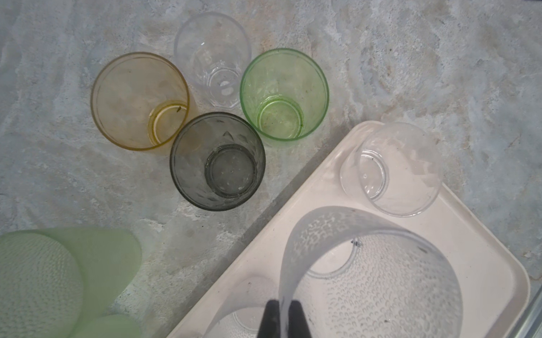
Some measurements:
> Taking depth into account, what's the distance between point (x=18, y=157) and point (x=431, y=149)?
(A) 87 centimetres
(B) 169 centimetres
(C) 45 centimetres
(D) 23 centimetres
C
> Could you work out the distance between point (x=24, y=15) and point (x=22, y=99)?
(A) 3 centimetres
(B) 9 centimetres
(C) 2 centimetres
(D) 5 centimetres
B
> Compute the norm of the vector from point (x=171, y=202) to point (x=215, y=182).
(A) 2 centimetres
(B) 5 centimetres
(C) 3 centimetres
B
